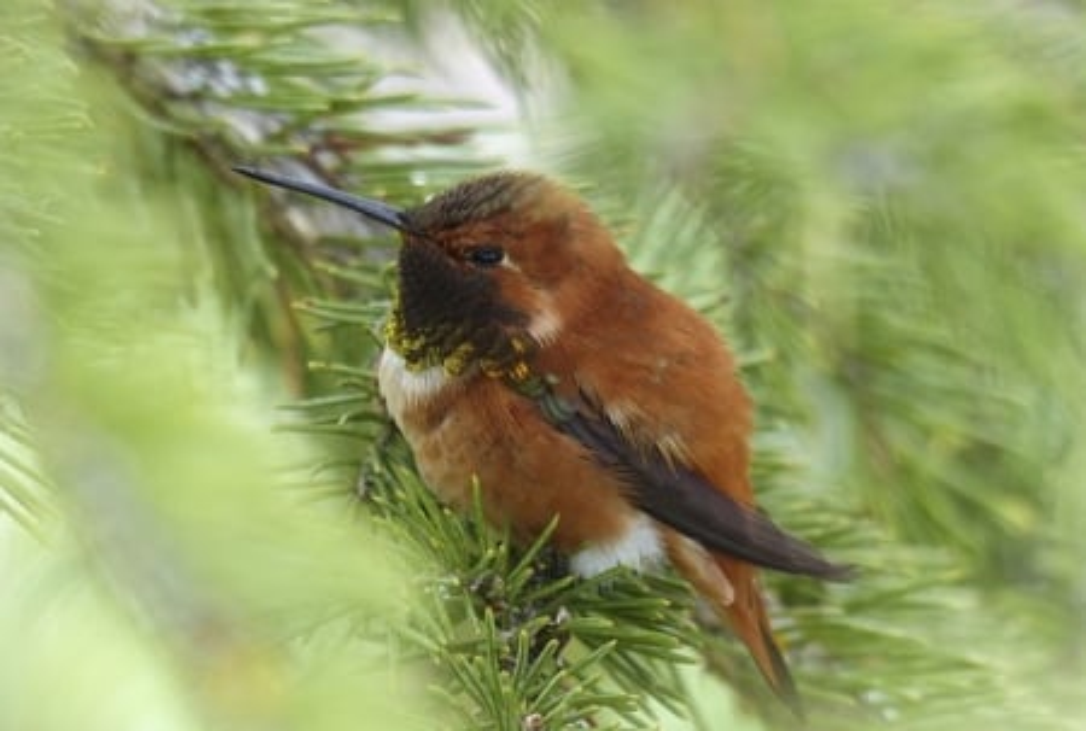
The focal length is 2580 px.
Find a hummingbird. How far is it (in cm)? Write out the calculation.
Pixel: (573, 394)
Opposite edges: (249, 167), (795, 708)
Size in the image = sqrt((795 - 249)^2 + (708 - 167)^2) = 769 px
Actual size: about 7.2 cm
Depth = focal length * actual size / size in the image = 2580 * 7.2 / 769 = 24.2 cm
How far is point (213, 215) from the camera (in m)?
0.241
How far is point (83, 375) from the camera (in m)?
0.144
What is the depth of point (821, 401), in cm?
26.1
